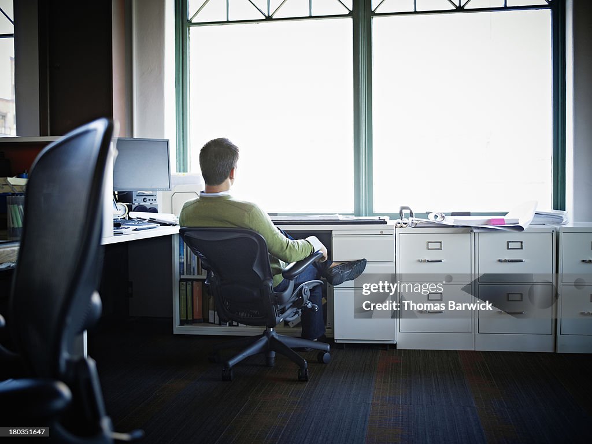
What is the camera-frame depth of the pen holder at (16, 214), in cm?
209.2
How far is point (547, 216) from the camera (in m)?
3.112
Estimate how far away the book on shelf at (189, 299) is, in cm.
335.0
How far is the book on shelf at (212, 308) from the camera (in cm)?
333.2
